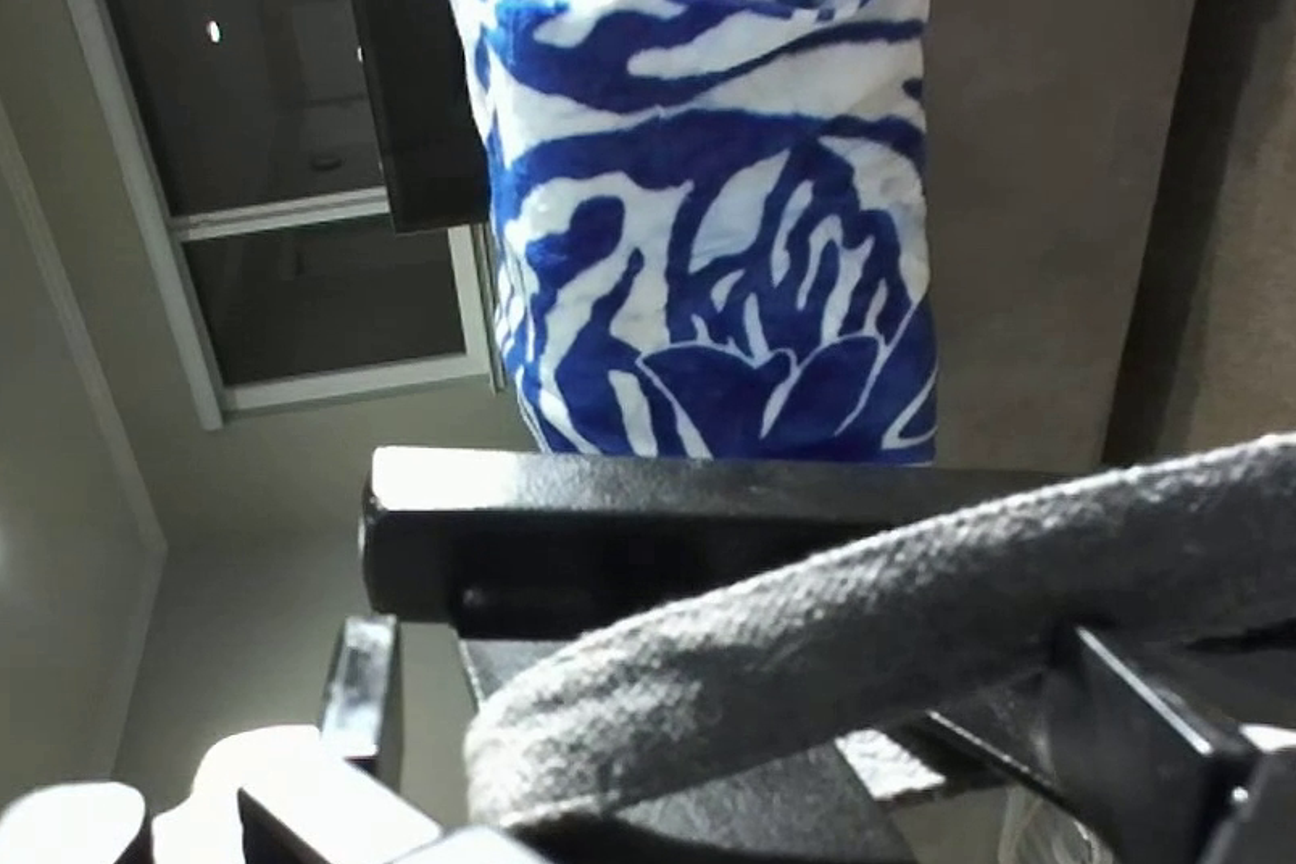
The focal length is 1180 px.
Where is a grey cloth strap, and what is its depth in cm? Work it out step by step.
Pixel: (1283, 529)
Opposite edges: (975, 506), (1020, 674)
Apparent span = sqrt((1020 - 975)^2 + (674 - 506)^2) = 174 px
True span ≈ 2.3 cm
Distance = focal length * true span / apparent span = 1180 * 2.3 / 174 = 15.6 cm
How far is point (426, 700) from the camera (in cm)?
409.0
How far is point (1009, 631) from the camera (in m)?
0.154
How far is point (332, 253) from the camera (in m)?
4.395
